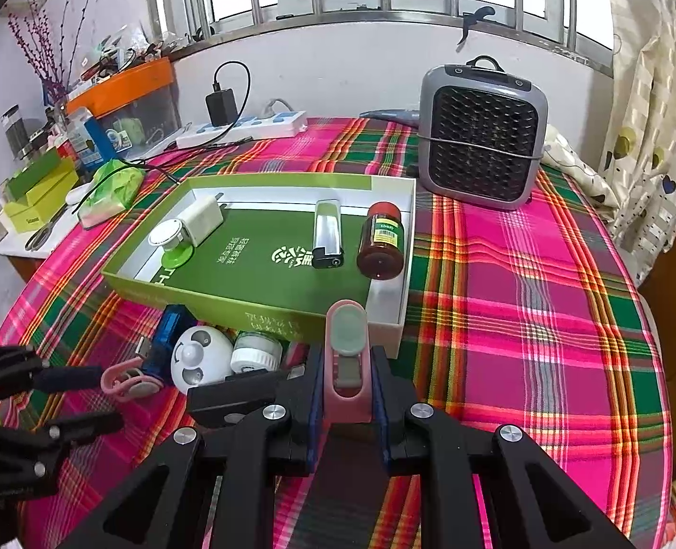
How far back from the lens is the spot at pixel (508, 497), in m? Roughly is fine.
0.04 metres
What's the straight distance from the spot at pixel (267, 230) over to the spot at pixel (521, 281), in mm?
212 millimetres
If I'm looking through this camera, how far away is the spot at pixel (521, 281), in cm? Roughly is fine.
19 centimetres
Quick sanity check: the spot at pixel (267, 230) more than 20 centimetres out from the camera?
yes
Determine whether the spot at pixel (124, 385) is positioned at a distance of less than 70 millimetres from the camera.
no
